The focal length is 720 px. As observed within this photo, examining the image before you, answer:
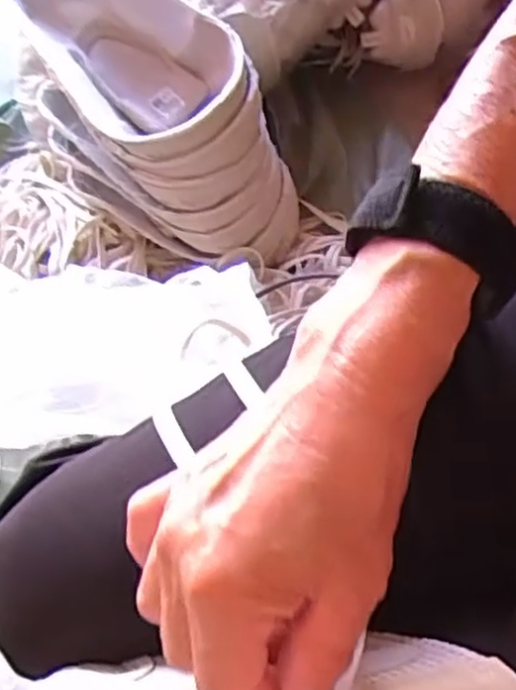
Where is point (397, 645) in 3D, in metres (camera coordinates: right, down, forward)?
(0.055, 0.118, 0.284)

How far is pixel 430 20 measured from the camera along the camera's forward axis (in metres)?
0.816

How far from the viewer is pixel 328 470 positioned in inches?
8.23

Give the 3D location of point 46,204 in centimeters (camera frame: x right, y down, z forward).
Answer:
(-22.0, -14.6, 75.9)

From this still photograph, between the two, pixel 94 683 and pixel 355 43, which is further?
pixel 355 43

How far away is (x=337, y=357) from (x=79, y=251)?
55.5 cm

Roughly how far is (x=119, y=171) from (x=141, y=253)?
0.100 m

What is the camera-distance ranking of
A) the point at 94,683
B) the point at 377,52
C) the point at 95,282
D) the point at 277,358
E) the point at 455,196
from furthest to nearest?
the point at 377,52
the point at 95,282
the point at 277,358
the point at 94,683
the point at 455,196

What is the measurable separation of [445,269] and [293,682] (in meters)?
0.139

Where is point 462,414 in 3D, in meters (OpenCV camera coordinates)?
(0.085, 0.029, 0.295)

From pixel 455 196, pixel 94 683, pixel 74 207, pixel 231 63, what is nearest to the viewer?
pixel 455 196

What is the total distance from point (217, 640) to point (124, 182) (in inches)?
20.67

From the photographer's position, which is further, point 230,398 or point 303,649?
point 230,398

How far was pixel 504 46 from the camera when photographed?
8.98 inches

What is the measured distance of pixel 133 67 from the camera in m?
0.679

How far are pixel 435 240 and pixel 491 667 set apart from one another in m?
0.157

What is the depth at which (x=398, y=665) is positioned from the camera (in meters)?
0.274

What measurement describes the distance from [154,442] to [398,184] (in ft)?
0.507

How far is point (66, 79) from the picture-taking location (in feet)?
2.098

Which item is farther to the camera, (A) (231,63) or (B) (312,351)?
(A) (231,63)

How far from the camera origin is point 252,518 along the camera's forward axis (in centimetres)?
20.8

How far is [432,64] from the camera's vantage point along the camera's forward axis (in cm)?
85.2

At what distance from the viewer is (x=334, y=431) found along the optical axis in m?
0.212
